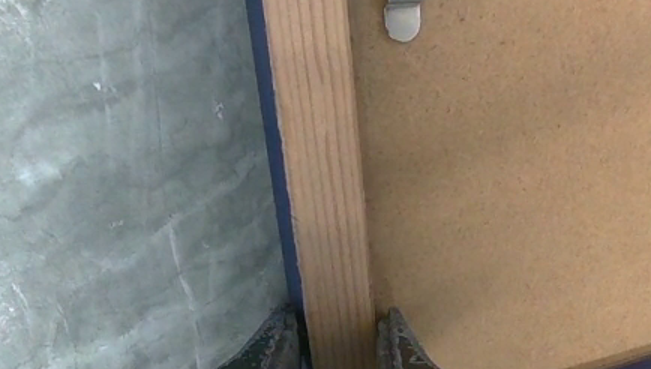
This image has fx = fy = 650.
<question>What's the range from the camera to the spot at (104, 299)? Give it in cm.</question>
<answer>Maybe 13.8 cm.</answer>
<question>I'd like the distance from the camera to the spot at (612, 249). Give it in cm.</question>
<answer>Roughly 16.2 cm from the viewpoint.</answer>
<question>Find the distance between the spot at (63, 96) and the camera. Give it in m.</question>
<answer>Close to 0.126 m.</answer>
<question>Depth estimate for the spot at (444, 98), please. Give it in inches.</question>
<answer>Somewhere near 5.5 in.</answer>
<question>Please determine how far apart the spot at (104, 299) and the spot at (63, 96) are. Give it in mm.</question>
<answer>roughly 42 mm</answer>
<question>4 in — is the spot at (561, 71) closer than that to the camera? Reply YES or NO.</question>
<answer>NO</answer>
